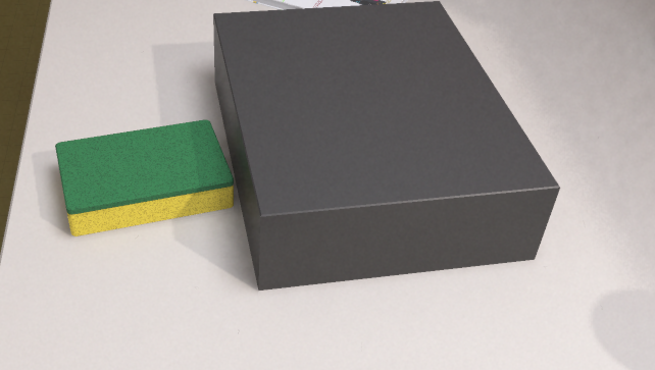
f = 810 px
How far from the sponge at (143, 176) is the box at (372, 146)?
15.4 centimeters

The box at (372, 146) is how far from the camera?
51.5 centimeters

What's the z-distance of pixel (562, 208) from the camera?
58.2 centimeters

Depth reading at the sponge at (143, 176)?
53.5 centimeters

What is the depth value of pixel (201, 143)?
56.6 centimeters

Which of pixel (506, 81) and pixel (386, 260) is at the greater distance from the camera?
pixel (506, 81)

How far from the camera would you say pixel (230, 78) is?
56.0 centimeters

How far is pixel (484, 249) from me, looking through this camera?
52.2 centimeters

